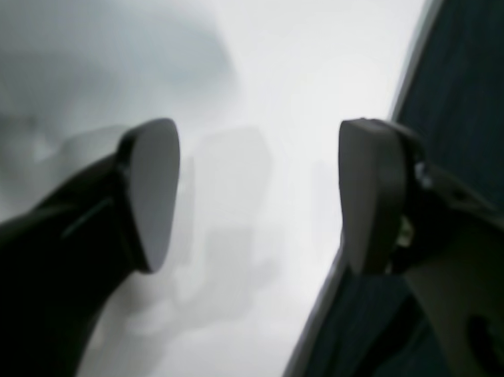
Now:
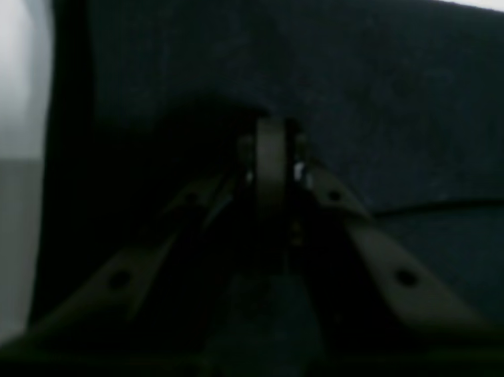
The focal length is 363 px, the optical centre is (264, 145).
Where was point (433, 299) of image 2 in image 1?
on the gripper
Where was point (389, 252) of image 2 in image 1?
on the gripper
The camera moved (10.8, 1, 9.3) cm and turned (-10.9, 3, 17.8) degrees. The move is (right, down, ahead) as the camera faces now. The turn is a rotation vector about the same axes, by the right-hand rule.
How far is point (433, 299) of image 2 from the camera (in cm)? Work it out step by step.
In image 1: it moves with the camera, so can't triangulate
Depth ≈ 5.8 cm
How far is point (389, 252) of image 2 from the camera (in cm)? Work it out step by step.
In image 1: it moves with the camera, so can't triangulate
Depth ≈ 6.7 cm
